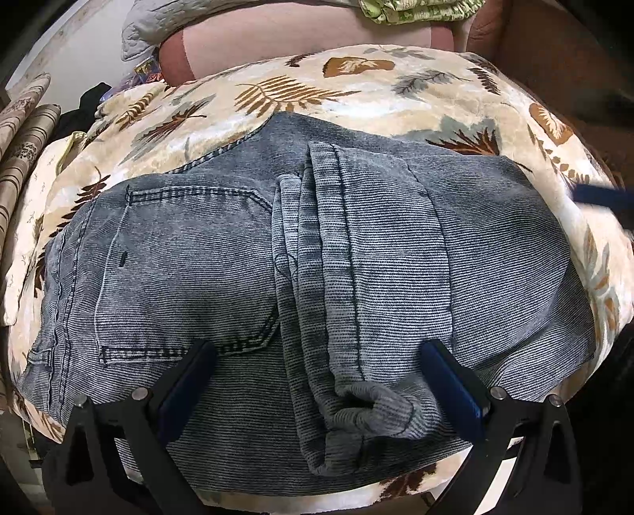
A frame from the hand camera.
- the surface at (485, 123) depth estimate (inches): 7.5
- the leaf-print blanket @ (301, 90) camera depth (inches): 9.8
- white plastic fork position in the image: not in the image
